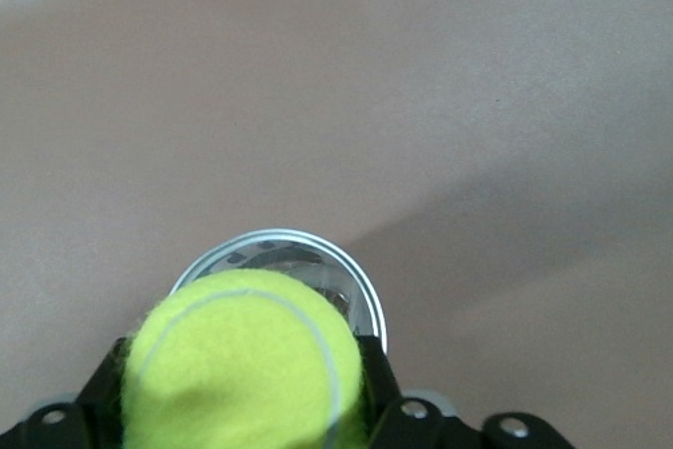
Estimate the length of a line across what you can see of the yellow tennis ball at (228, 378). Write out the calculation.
True size ~ 5.9 cm
Opposite edges: (123, 378), (362, 378)
Size in pixels = 362 - 123 = 239 px
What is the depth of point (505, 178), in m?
0.36
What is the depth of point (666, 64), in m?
0.35
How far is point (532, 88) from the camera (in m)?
0.36
